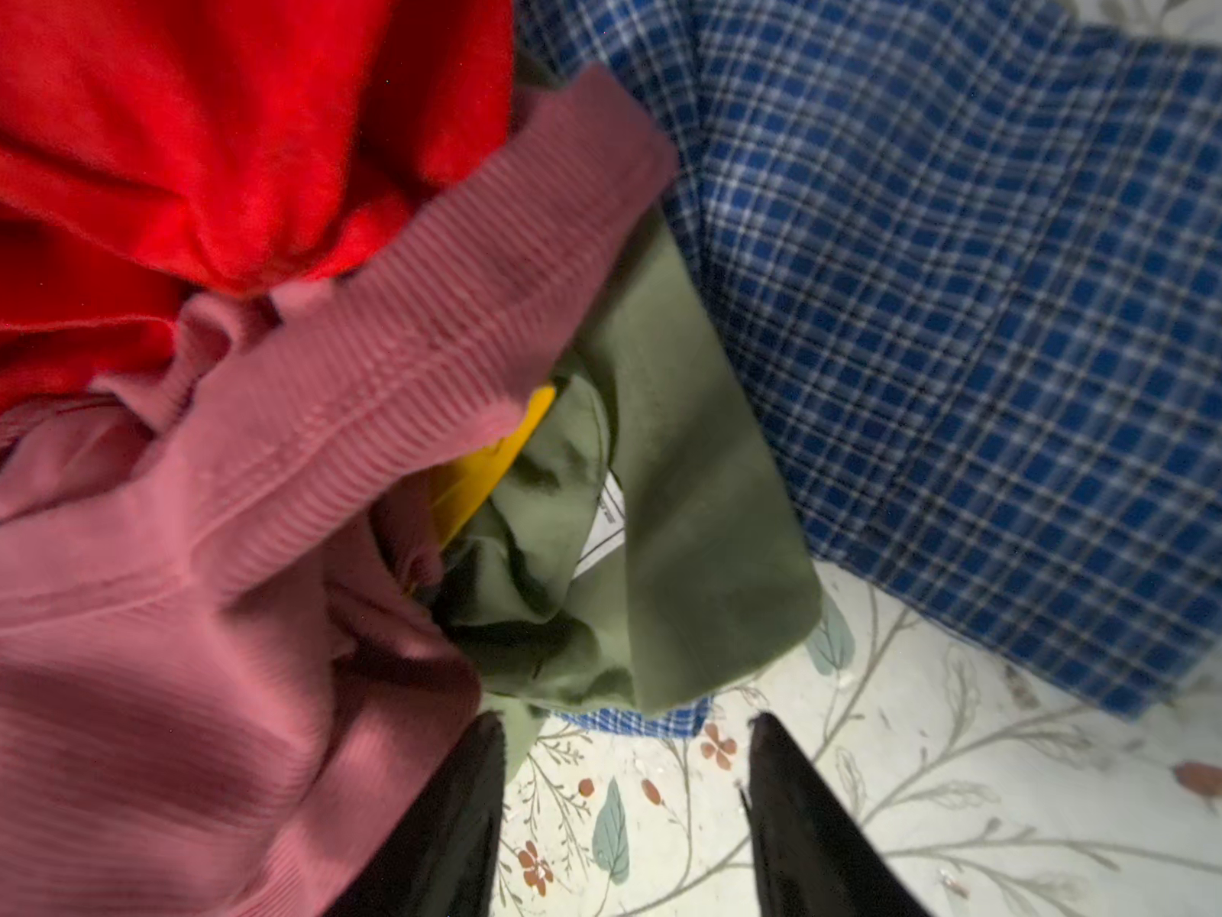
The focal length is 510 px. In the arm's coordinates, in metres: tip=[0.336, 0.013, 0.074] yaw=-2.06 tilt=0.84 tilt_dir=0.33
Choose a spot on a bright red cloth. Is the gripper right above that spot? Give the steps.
Bright red cloth: at (151, 144)
Going straight down, the gripper lands at: (679, 705)
Offset right in the picture ≈ -0.020 m
Offset up in the picture ≈ 0.083 m
Picture right, in the arm's axes = (cos(yaw), sin(yaw)) = (cos(-2.06), sin(-2.06)) = (-0.470, -0.883)
Picture up, in the arm's axes = (-sin(yaw), cos(yaw)) = (0.883, -0.470)
Move = offset right * picture right + offset up * picture up = -0.020 * (-0.470, -0.883) + 0.083 * (0.883, -0.470) = (0.083, -0.021) m
Goal = tip + move = (0.336, 0.013) + (0.083, -0.021) = (0.419, -0.008) m
Distance to move = sqrt(0.083^2 + (-0.021)^2) = 0.086 m
Lined up (within 0.02 m)? 0.086 >= 0.02, so no
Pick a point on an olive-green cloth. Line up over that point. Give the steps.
Olive-green cloth: at (670, 403)
Going straight down, the gripper lands at: (679, 705)
Offset right in the picture ≈ 0.003 m
Offset up in the picture ≈ 0.060 m
Picture right, in the arm's axes = (cos(yaw), sin(yaw)) = (cos(-2.06), sin(-2.06)) = (-0.470, -0.883)
Picture up, in the arm's axes = (-sin(yaw), cos(yaw)) = (0.883, -0.470)
Move = offset right * picture right + offset up * picture up = 0.003 * (-0.470, -0.883) + 0.060 * (0.883, -0.470) = (0.052, -0.031) m
Goal = tip + move = (0.336, 0.013) + (0.052, -0.031) = (0.388, -0.018) m
Distance to move = sqrt(0.052^2 + (-0.031)^2) = 0.061 m
Already lined up (within 0.02 m)? 0.061 >= 0.02, so no
